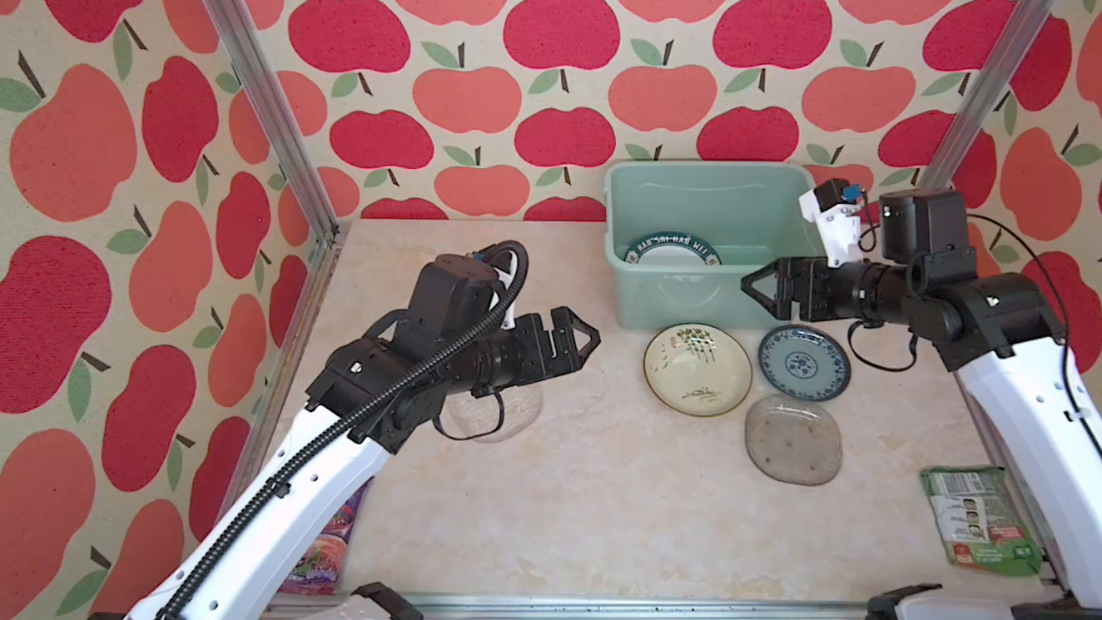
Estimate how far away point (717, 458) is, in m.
0.921
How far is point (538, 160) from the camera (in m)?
1.155
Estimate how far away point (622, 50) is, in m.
0.999
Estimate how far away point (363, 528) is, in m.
0.861
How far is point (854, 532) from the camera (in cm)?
85.7
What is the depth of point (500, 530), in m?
0.860
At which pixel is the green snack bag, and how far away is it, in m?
(987, 507), 0.858 m
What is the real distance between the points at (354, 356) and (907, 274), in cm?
48.9
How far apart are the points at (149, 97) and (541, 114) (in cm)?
57.1
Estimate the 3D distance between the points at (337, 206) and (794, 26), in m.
0.916
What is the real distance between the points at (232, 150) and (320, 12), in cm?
25.7
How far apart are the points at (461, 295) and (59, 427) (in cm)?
49.0
